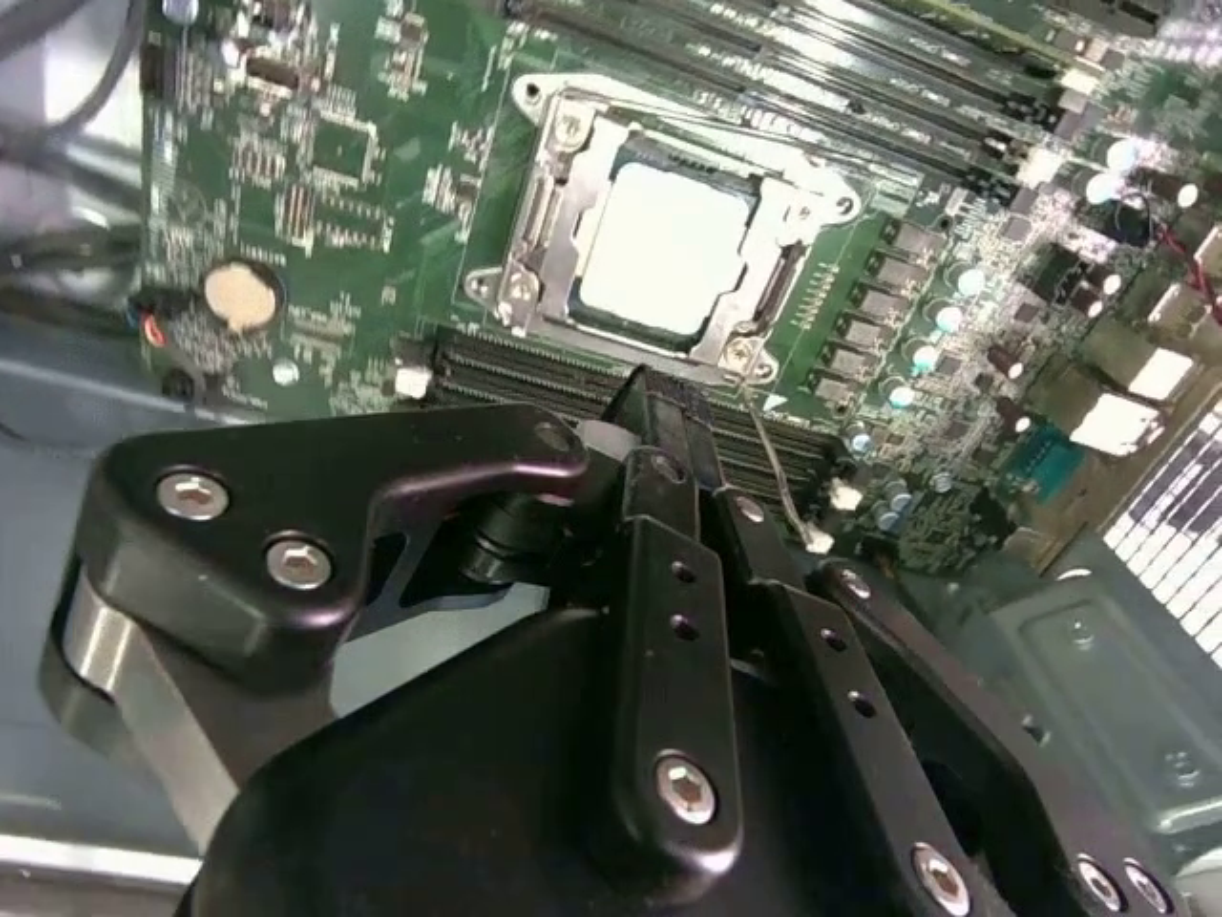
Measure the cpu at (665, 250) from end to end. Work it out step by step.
True span ≈ 4.4 cm
Endpoints: (639, 324), (691, 178)
Apparent span = sqrt((691 - 639)^2 + (324 - 178)^2) = 155 px
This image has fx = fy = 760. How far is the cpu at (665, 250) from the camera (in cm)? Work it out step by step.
Distance = focal length * true span / apparent span = 760 * 4.4 / 155 = 21.6 cm
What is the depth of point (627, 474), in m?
0.12
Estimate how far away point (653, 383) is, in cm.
16.3
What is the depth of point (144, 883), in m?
0.13
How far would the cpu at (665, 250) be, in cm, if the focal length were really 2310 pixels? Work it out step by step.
Distance = focal length * true span / apparent span = 2310 * 4.4 / 155 = 65.6 cm
